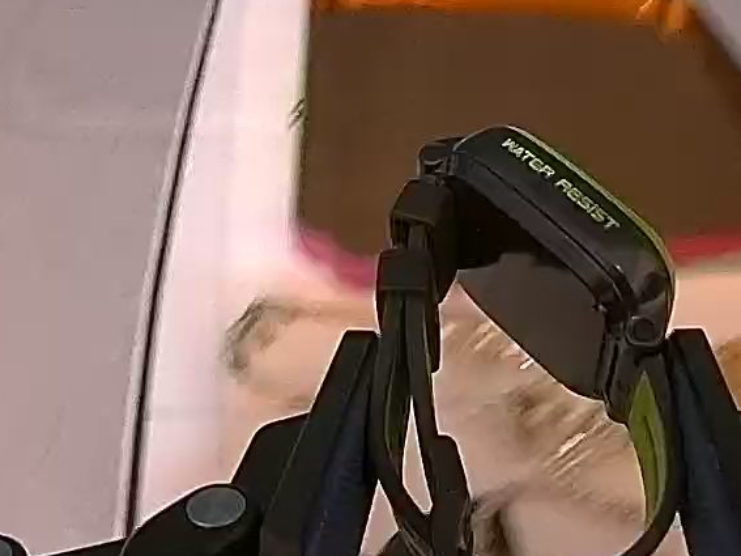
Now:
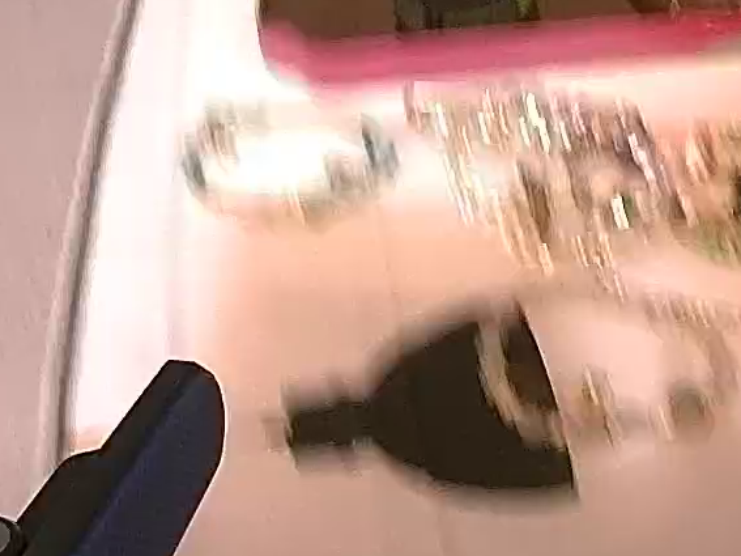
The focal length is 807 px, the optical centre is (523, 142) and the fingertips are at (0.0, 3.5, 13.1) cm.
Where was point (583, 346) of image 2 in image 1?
[550, 535]
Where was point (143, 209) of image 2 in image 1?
[190, 382]
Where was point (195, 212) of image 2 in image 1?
[234, 390]
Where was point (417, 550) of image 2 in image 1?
out of view
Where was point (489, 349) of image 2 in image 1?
[477, 525]
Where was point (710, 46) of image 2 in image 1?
[686, 262]
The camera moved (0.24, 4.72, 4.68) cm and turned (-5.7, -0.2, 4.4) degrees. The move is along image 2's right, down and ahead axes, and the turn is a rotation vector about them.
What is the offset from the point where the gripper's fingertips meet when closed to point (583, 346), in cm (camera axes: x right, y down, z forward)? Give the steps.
In image 1: (550, 535)
Lens distortion: too large to triangulate
Depth by eye ≈ 19.7 cm
Right of the camera = (x − centre x) × depth ÷ focal length = (583 − 523) × 19.7 ÷ 807 = 1.5 cm
Down from the camera = (y − centre y) × depth ÷ focal length = (346 − 142) × 19.7 ÷ 807 = 5.0 cm
From the fingertips = (right, down, depth) − fingertips = (1.5, 5.0, 19.7) − (0.0, 3.5, 13.1) = (1.5, 1.5, 6.6) cm
Between the fingers? no
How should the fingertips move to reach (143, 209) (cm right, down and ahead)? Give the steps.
In image 1: (190, 382)
Lens distortion: too large to triangulate
Depth by eye ≈ 21.8 cm
Right of the camera ≈ -11.2 cm
Down from the camera ≈ 2.0 cm
From the fingertips = (right, down, depth) − fingertips = (-11.2, 2.0, 21.8) − (0.0, 3.5, 13.1) = (-11.2, -1.5, 8.7) cm
Between the fingers? no
